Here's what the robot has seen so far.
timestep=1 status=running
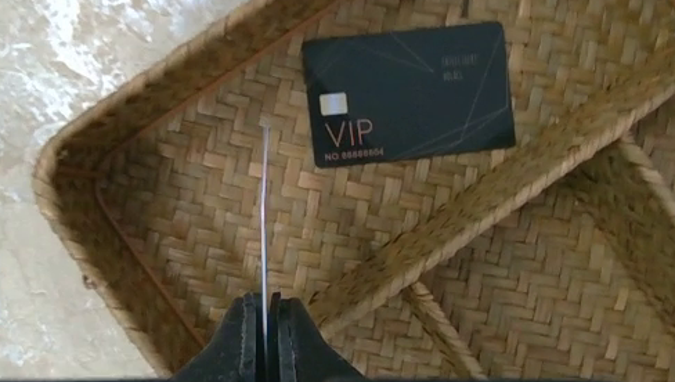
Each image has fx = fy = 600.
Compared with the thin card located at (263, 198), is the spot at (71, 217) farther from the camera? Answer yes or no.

No.

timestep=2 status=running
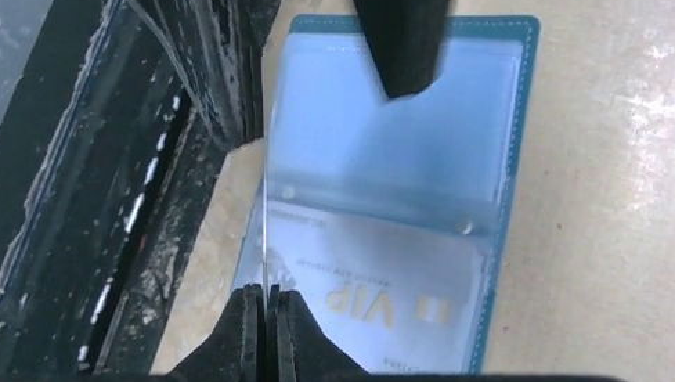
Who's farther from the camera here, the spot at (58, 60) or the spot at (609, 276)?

The spot at (58, 60).

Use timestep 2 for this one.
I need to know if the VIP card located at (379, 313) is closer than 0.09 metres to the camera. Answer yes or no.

No.

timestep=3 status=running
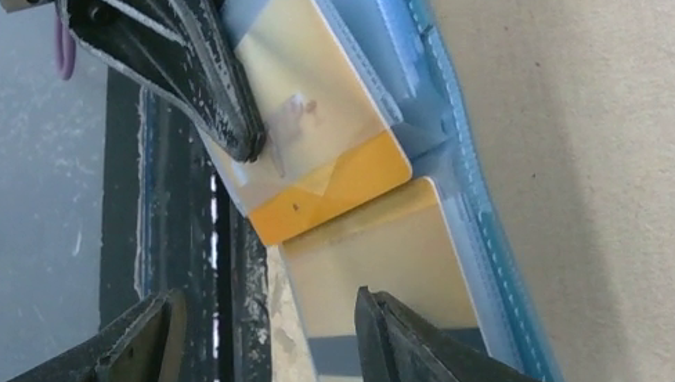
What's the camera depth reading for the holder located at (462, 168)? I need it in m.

0.134 metres.

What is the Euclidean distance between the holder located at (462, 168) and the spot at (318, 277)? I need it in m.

0.061 metres.

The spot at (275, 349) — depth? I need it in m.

0.286 metres.

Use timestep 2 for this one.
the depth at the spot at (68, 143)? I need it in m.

0.301 metres.

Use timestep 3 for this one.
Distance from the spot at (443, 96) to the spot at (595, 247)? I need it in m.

0.097 metres.

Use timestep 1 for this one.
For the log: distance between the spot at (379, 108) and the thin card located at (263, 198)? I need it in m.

0.062 metres.

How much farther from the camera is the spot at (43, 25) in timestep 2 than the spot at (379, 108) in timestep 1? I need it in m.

0.072 metres.

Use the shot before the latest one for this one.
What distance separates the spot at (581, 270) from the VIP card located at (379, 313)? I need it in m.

0.070 metres.

